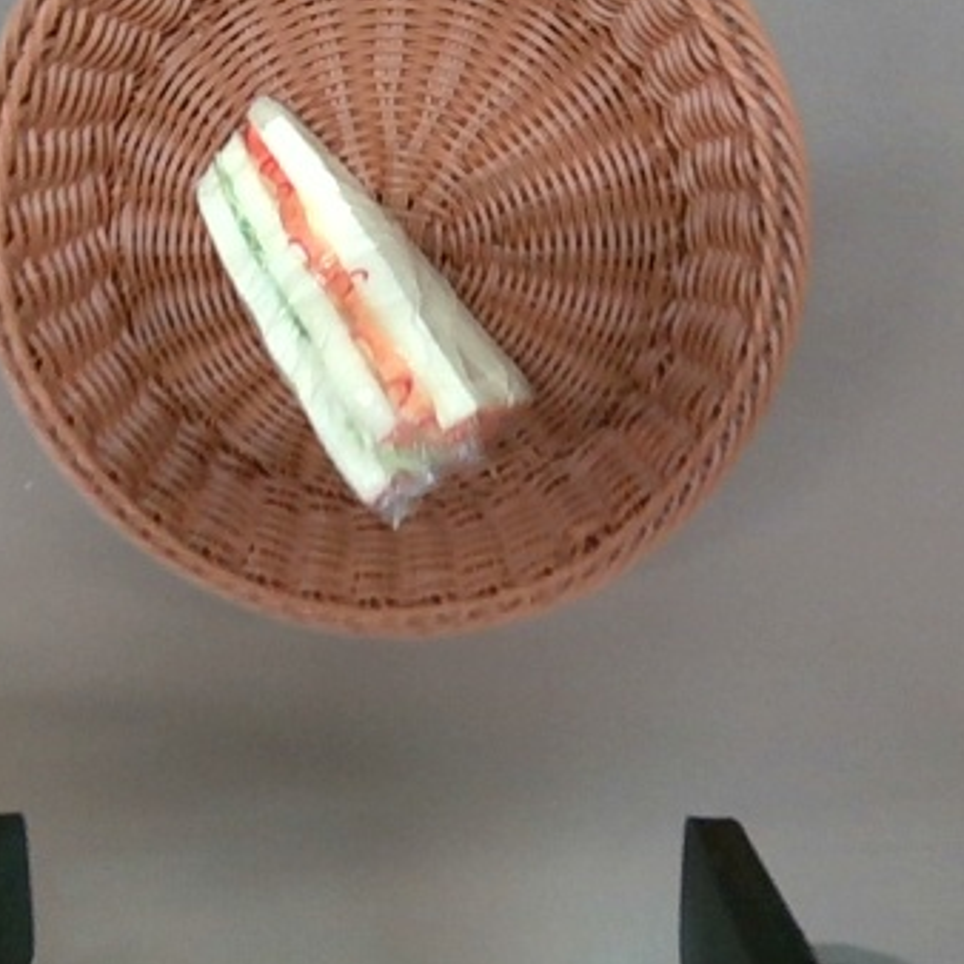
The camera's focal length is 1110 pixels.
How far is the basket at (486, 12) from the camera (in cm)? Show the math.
Actual size ≈ 28.8 cm
Edge pixels: (18, 398), (761, 27)
Size in the image = √((761 - 18)² + (398 - 27)²) = 830 px
Depth = focal length · actual size / size in the image = 1110 · 28.8 / 830 = 38.5 cm
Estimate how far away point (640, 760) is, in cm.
52.8
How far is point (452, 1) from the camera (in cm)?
39.0
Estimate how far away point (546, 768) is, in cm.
53.2
